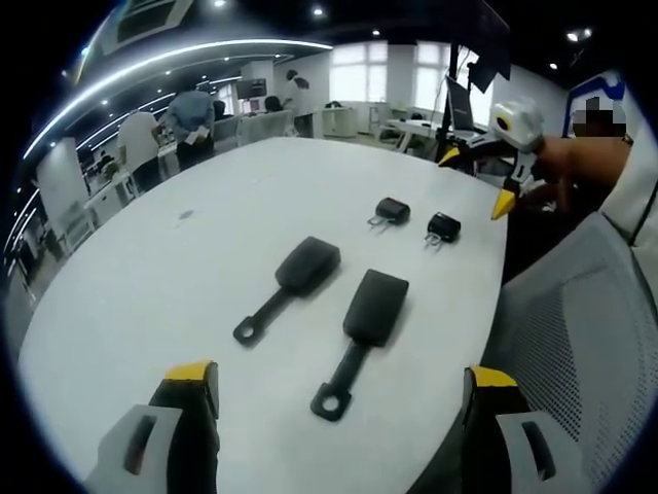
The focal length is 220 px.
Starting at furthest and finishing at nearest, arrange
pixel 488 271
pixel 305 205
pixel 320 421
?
pixel 305 205 → pixel 488 271 → pixel 320 421

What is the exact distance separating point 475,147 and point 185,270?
1.663ft

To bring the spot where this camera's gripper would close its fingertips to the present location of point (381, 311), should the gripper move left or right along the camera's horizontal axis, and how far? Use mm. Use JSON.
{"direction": "right", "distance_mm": 38}

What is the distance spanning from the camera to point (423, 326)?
212mm

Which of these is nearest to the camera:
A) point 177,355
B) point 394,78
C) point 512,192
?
point 177,355

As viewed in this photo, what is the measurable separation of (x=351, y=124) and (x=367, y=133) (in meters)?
0.40

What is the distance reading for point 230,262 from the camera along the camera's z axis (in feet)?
0.93

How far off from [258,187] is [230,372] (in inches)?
16.25

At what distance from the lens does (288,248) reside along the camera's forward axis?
0.30 m

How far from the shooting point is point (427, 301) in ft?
0.77

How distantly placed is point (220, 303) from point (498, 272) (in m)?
0.39

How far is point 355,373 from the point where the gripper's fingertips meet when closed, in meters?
0.07

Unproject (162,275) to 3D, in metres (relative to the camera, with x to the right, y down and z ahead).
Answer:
(-0.277, 0.020, 0.263)

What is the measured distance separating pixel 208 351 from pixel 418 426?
0.711ft

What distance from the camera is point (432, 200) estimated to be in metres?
0.42

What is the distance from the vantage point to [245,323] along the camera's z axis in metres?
0.21

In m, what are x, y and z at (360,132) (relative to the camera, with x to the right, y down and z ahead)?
(0.468, -2.719, 3.968)

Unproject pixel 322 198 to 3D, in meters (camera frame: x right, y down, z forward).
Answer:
(-0.031, -0.126, 0.414)

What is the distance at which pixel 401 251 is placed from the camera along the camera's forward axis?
0.977 feet

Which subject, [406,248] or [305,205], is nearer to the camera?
[406,248]

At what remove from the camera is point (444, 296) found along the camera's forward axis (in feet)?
0.79

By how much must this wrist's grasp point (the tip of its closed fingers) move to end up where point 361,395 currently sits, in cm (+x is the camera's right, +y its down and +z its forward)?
(1.7, 5.7, 4.8)

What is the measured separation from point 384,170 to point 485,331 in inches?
18.65

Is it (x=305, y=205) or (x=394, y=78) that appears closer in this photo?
(x=305, y=205)

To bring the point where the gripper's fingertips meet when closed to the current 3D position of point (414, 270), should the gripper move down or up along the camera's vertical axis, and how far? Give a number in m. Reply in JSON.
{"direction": "up", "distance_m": 0.048}

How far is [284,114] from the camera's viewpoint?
4.145 feet

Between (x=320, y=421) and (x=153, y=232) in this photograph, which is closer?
(x=320, y=421)
